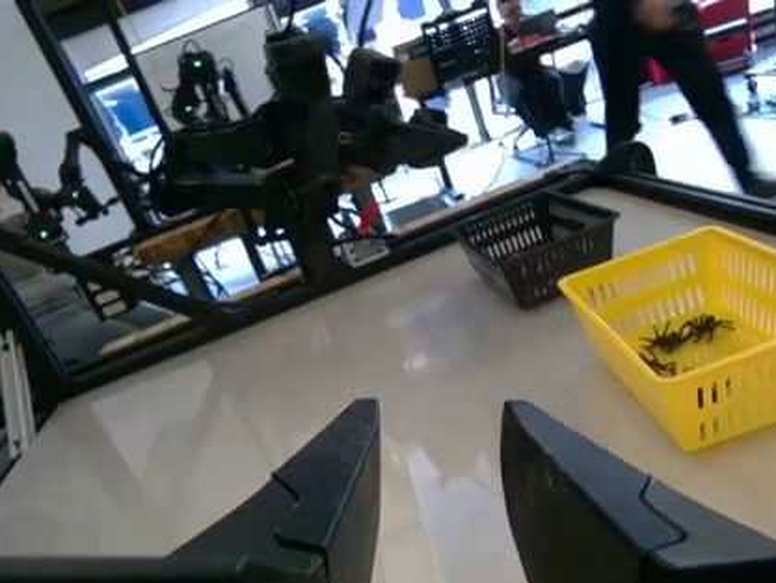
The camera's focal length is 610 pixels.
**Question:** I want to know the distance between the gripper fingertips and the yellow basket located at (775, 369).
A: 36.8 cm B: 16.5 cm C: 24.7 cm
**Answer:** C

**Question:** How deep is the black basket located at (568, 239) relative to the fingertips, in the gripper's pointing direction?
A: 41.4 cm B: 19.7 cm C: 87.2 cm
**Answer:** A

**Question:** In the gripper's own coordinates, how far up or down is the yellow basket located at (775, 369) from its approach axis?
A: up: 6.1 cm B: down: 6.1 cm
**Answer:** B

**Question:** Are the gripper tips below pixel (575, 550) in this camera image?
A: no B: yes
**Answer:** A

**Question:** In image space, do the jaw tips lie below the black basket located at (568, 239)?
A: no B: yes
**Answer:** B

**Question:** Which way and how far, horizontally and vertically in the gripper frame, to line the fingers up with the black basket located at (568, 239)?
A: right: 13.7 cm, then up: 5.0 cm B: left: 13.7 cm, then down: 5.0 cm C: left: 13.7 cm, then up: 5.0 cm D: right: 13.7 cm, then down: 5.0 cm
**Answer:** D

